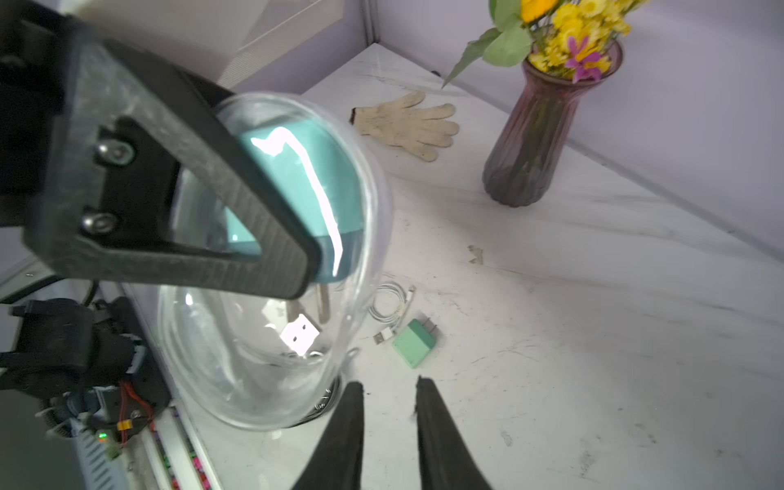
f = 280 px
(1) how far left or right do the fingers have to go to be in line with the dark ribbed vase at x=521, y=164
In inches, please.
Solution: Right by 7.5 inches.
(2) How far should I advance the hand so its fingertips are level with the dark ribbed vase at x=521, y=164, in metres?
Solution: About 0.338 metres.
